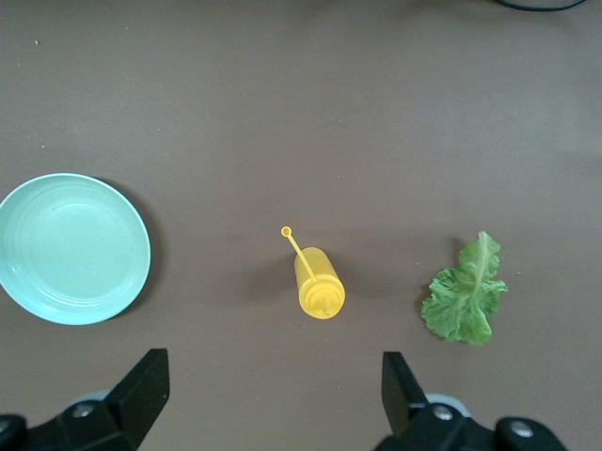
est. distance point x=7, y=275 to the leaf near x=467, y=296	61.6 cm
farther of point x=536, y=163 and point x=472, y=425	point x=536, y=163
point x=536, y=163 to point x=472, y=425 straight line	51.3 cm
depth at the leaf near x=467, y=296	50.9 cm
